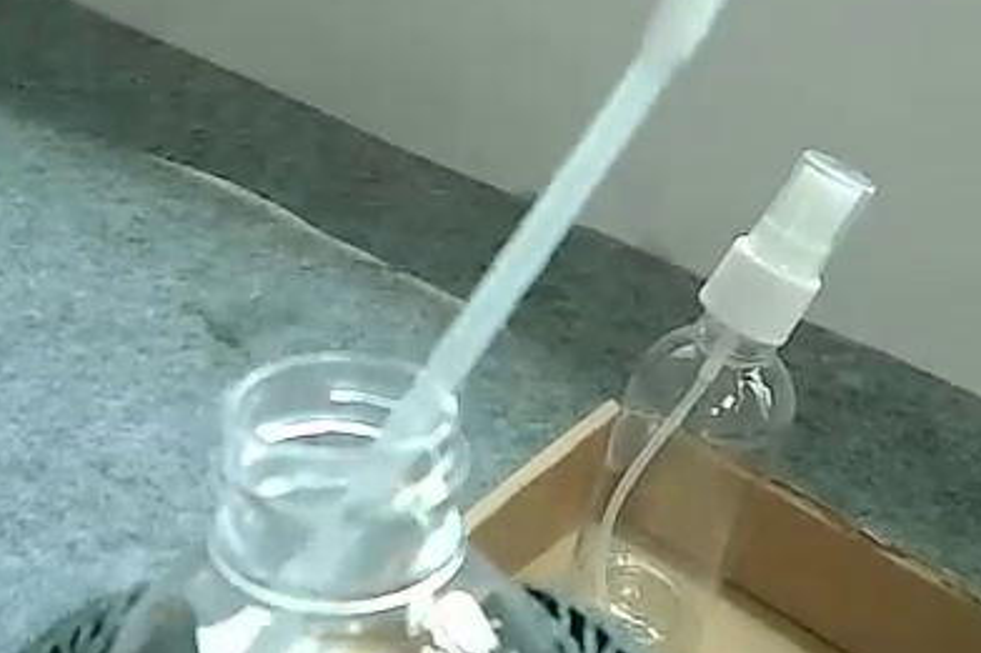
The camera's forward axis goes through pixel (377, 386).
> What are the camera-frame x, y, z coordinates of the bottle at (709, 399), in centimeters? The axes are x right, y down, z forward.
(8.2, 0.3, 27.9)
